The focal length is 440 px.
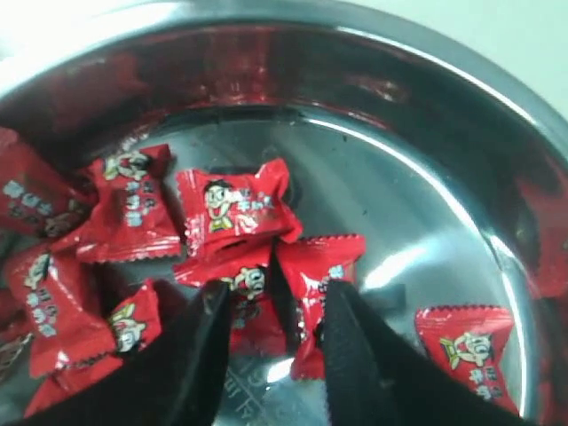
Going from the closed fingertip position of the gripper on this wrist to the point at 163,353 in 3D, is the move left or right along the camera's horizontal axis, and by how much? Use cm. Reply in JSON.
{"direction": "left", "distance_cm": 2.1}

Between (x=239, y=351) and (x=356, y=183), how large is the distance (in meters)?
0.067

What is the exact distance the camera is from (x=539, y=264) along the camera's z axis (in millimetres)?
140

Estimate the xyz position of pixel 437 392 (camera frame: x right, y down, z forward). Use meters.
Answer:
(0.024, 0.031, 0.068)

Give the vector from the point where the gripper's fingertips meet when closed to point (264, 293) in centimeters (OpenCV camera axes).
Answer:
(-0.5, -0.1, 1.3)

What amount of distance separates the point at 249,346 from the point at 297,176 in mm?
56

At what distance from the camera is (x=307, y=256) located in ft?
0.452

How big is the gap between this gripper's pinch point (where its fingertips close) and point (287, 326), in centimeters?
2.4

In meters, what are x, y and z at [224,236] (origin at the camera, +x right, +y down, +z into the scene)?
(-0.017, 0.013, 0.127)

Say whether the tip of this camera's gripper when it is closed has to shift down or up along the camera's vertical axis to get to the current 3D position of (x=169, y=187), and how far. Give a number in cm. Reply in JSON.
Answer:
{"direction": "up", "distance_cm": 3.4}

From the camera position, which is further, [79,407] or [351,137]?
[351,137]

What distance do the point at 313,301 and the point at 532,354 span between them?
0.254ft

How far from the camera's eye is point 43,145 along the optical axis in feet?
0.407

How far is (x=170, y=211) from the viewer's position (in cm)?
13.9

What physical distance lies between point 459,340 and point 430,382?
3.05 inches

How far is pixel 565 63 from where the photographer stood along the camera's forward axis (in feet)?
0.508

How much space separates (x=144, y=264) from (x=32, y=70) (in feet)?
0.210

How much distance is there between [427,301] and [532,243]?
37 millimetres

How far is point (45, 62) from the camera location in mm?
108

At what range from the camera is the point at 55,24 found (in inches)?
5.59

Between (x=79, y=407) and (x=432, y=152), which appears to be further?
(x=432, y=152)

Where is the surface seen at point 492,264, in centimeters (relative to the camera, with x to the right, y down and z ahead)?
(7.0, 2.4, 14.8)

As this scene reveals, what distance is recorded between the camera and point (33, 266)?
5.03 inches

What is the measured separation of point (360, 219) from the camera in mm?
146

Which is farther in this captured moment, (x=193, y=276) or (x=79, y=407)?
(x=193, y=276)
